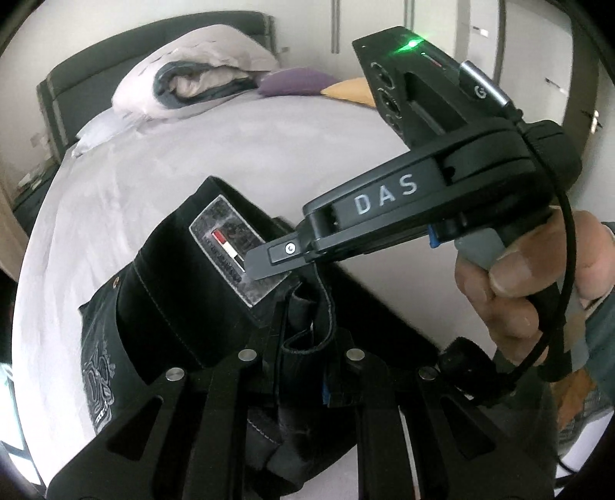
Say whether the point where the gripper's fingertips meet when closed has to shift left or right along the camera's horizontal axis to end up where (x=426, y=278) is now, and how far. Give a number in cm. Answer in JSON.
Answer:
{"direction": "right", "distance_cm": 16.7}

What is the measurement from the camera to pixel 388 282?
0.960 ft

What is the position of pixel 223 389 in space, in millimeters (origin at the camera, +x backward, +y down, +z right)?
(-62, 41, -24)

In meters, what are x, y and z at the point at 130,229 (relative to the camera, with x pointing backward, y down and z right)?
(-0.358, -0.042, -0.315)

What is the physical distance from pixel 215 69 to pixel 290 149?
80.6 cm

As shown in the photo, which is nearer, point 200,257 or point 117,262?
point 200,257

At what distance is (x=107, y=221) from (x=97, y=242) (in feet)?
0.21

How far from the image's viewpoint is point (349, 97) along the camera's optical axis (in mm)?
792

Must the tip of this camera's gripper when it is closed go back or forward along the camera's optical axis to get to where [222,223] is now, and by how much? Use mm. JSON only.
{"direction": "forward", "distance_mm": 33}

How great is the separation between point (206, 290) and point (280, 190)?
0.948ft

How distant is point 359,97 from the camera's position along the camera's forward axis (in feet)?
2.51

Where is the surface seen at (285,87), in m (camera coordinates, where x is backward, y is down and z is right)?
(-0.901, -0.740, -0.080)

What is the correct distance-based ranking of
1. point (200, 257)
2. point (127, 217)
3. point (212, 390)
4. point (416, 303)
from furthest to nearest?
point (127, 217)
point (416, 303)
point (200, 257)
point (212, 390)

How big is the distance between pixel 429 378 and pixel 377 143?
60.2 centimetres

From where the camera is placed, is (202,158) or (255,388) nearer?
(255,388)

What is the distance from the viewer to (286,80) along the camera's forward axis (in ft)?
2.95

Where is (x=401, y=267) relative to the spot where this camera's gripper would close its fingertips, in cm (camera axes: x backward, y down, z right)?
(-17.7, -1.4, 13.3)

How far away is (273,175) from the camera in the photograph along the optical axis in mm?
445

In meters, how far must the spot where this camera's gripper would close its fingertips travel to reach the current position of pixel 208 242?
0.08

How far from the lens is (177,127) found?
737mm

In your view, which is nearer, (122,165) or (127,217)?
(127,217)

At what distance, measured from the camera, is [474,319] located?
0.25 metres

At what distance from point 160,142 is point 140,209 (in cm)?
39.7

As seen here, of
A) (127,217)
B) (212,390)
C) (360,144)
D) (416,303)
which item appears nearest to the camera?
(212,390)

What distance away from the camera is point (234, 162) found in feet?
1.61

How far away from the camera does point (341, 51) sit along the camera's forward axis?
6.490ft

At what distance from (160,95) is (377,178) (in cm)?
104.7
